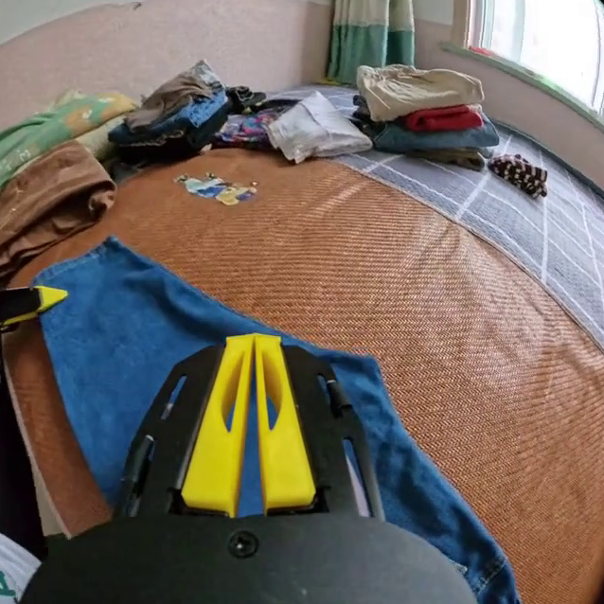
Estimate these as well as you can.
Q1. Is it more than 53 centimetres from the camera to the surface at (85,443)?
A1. no

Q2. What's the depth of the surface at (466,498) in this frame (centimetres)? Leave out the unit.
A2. 25.5

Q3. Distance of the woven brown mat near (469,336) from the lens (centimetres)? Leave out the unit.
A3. 41.6

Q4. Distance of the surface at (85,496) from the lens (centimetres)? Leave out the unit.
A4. 21.0

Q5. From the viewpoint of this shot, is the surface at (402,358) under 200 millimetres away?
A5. no

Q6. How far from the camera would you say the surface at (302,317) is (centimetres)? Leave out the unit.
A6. 40.8

